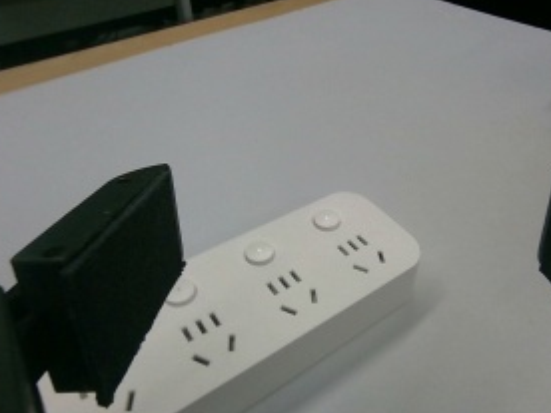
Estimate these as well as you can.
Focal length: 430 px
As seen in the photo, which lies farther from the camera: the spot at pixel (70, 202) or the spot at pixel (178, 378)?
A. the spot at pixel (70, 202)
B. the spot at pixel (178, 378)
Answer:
A.
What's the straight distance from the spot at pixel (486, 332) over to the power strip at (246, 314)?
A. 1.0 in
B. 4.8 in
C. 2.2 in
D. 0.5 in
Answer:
B.
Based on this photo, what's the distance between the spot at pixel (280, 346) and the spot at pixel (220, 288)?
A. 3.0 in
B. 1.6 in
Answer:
B.
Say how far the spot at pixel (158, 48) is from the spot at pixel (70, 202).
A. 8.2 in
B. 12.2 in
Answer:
B.
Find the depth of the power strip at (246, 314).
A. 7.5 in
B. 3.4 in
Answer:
A.
